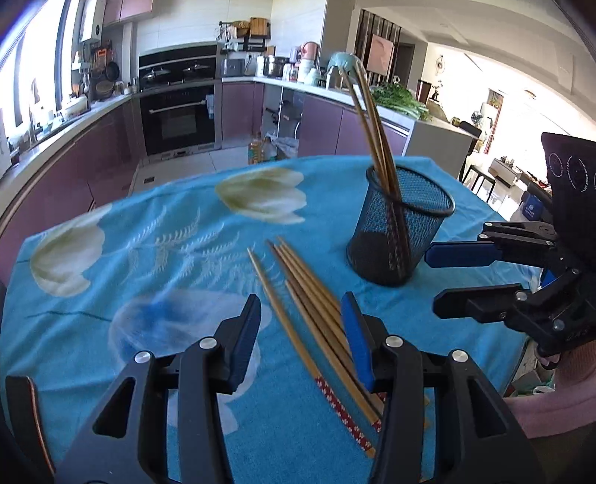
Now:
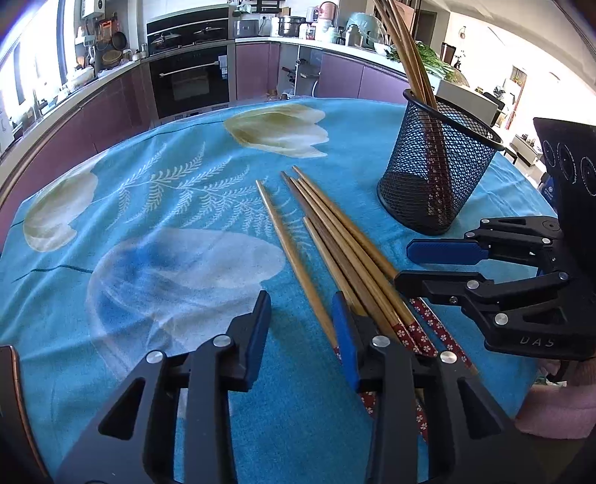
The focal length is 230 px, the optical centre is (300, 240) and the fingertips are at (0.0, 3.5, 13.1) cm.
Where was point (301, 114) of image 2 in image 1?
[282, 177]
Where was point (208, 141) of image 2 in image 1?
[203, 206]
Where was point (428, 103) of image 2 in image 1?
[389, 181]
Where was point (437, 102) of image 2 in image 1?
[399, 174]
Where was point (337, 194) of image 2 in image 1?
[312, 259]
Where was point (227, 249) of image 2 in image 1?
[227, 307]
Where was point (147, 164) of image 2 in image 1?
[150, 226]
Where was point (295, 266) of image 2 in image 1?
[281, 317]
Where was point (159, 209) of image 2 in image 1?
[167, 271]
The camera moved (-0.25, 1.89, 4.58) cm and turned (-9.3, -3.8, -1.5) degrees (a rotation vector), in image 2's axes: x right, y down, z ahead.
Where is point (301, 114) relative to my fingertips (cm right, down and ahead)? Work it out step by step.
In image 1: (282, 177)
Lens distortion: too large to triangulate
Estimated depth: about 27.0 cm
Right of the camera: about 0.1 cm
Down from the camera: about -16.6 cm
Offset = (right, down, depth) - fingertips = (0.1, -16.6, 27.0) - (0.0, 3.5, 13.1) = (0.1, -20.1, 13.9) cm
Would the fingertips close on that exact spot? no
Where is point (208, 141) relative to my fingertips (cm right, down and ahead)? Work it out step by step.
In image 1: (203, 206)
Lens distortion: too large to triangulate
Estimated depth: about 21.7 cm
Right of the camera: about -9.9 cm
Down from the camera: about -10.6 cm
Offset = (right, down, depth) - fingertips = (-9.9, -10.6, 21.7) - (0.0, 3.5, 13.1) = (-9.9, -14.1, 8.6) cm
Would the fingertips close on that exact spot? no
